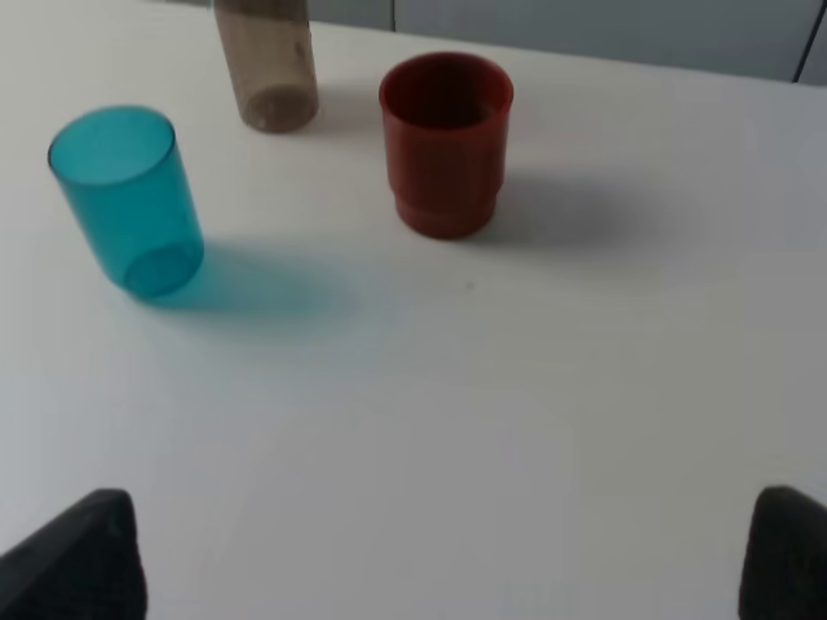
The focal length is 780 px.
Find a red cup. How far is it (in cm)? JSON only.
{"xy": [446, 144], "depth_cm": 45.3}
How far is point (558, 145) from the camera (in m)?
0.577
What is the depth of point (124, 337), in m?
0.470
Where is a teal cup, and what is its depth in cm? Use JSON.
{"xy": [127, 199], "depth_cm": 43.0}
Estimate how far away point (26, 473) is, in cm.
41.4
